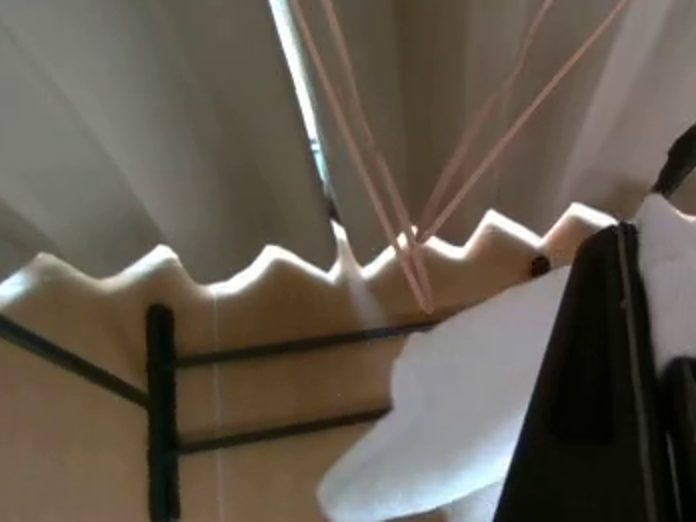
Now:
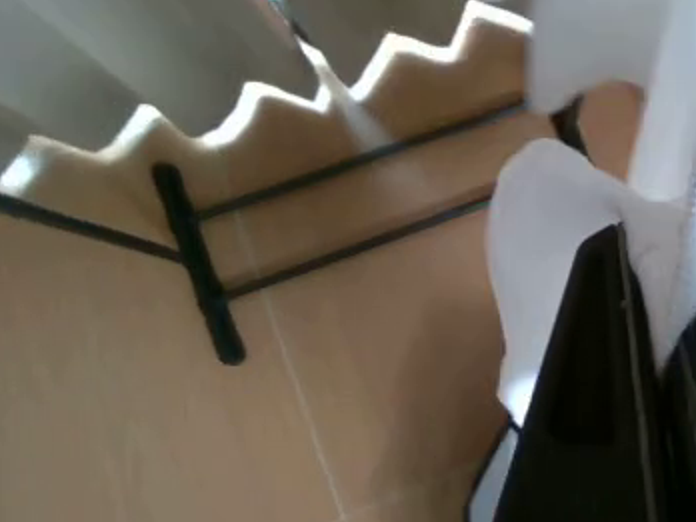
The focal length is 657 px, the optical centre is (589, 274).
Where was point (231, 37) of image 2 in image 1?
[271, 208]
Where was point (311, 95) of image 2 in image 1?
[326, 266]
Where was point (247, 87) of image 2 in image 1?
[267, 247]
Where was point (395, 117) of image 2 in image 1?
[396, 301]
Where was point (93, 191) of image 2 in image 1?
[81, 319]
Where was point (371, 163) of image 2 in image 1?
[364, 341]
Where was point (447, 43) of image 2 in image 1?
[461, 243]
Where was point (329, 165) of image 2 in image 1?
[322, 335]
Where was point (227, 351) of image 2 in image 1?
[161, 511]
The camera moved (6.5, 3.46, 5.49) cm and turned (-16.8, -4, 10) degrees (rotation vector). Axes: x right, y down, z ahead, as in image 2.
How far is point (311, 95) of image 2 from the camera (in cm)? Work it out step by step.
Same point in image 1: (326, 266)
Lens distortion: small
Without the rotation = (326, 266) rotated by (16.8, 4, -10) degrees = (355, 114)
Shift in x = 355 - 311 = 44 px
Pixels from centre = 355 - 589 = -234 px
Depth = (focal length · move right - pixels from centre · move ahead) / shift = (657 · 6.5 - (-234) · 5.49) / 44 = (4270.5 - (-1284.66)) / 44 = 5555.16 / 44 = 126.3 cm
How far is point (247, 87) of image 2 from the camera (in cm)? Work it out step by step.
Same point in image 1: (267, 247)
Lens distortion: small
Without the rotation = (267, 247) rotated by (16.8, 4, -10) degrees = (293, 106)
Shift in x = 293 - 247 = 46 px
Pixels from centre = 293 - 589 = -296 px
Depth = (focal length · move right - pixels from centre · move ahead) / shift = (657 · 6.5 - (-296) · 5.49) / 46 = (4270.5 - (-1625.04)) / 46 = 5895.54 / 46 = 128.2 cm
